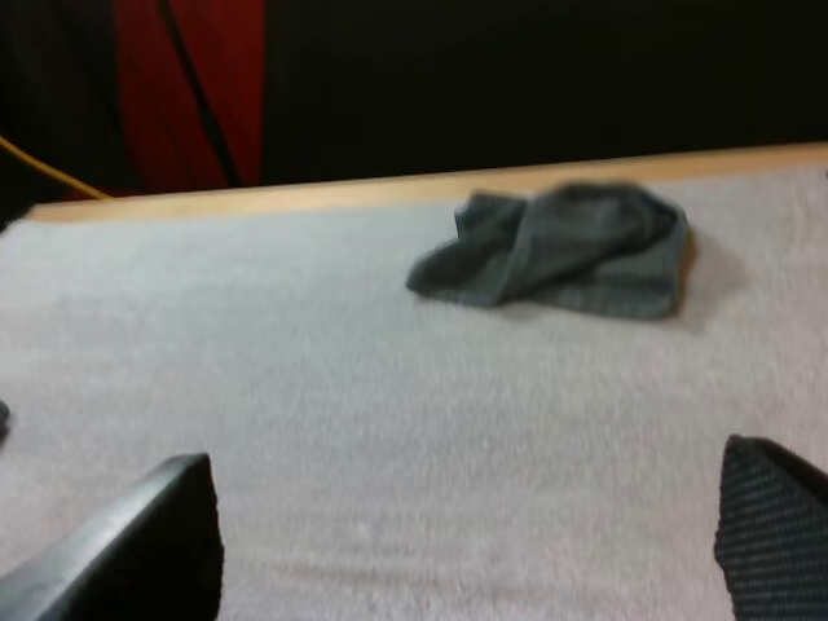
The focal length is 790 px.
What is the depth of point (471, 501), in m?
0.518
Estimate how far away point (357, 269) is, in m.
0.764
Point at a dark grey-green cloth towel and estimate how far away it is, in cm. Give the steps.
Location: (585, 246)
Edges: (456, 237), (684, 255)
Size in the image = sqrt((684 - 456)^2 + (255 - 237)^2) = 229 px
Physical size: about 19.6 cm
Depth = focal length * physical size / size in the image = 790 * 19.6 / 229 = 67.6 cm
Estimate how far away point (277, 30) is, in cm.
119.0
